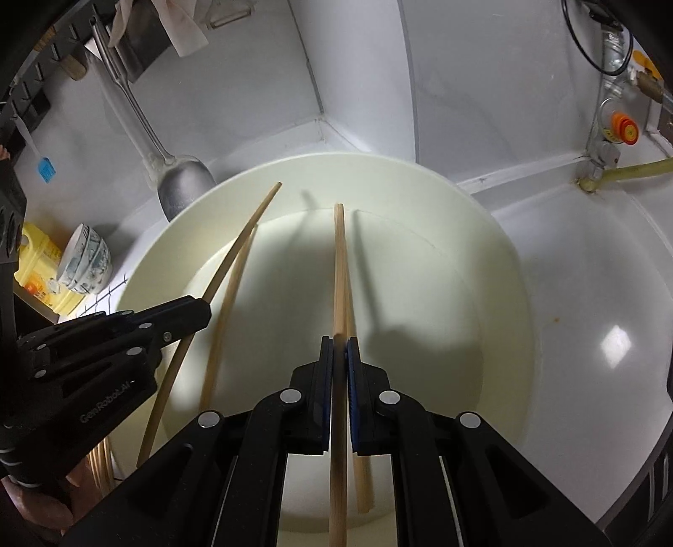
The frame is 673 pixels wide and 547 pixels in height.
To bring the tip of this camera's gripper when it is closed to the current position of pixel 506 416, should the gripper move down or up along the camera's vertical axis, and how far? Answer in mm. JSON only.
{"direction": "down", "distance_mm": 23}

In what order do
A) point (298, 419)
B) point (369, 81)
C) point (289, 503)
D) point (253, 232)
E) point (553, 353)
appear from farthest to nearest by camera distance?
point (253, 232)
point (369, 81)
point (553, 353)
point (289, 503)
point (298, 419)

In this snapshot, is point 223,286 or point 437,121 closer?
point 437,121

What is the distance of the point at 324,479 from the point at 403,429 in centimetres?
9.8

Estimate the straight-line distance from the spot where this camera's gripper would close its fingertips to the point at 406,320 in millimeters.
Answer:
59

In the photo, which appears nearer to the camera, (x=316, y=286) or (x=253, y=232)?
(x=316, y=286)

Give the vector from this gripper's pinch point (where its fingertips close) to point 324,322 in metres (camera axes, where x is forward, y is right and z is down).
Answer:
(0.048, -0.010, -0.012)

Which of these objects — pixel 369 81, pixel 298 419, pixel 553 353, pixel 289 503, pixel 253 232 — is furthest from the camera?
pixel 253 232

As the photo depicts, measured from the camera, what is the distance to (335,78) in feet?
0.746

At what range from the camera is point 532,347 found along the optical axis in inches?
3.38

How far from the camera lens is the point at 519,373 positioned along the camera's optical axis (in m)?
0.092

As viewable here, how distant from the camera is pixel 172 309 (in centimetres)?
11.8

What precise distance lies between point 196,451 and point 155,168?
418mm

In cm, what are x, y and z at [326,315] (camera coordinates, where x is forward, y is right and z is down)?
(17.9, -0.8, 2.0)

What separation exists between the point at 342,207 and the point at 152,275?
0.184 metres

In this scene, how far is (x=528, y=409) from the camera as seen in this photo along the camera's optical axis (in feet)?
0.245

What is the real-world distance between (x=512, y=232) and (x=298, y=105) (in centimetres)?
34.8

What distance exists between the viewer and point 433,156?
6.74 inches

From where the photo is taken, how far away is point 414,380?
144 mm

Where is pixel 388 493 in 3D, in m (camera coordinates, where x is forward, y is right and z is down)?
(0.109, 0.028, 0.115)

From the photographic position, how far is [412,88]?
12.5 cm

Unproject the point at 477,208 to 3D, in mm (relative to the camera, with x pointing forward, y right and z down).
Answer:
(131, 82, -46)

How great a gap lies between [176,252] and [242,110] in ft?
0.824

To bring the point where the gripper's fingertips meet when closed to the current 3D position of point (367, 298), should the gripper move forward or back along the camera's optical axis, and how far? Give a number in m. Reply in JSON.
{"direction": "forward", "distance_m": 0.050}

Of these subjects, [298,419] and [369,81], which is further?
[369,81]

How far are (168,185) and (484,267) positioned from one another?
365mm

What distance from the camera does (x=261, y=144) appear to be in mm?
353
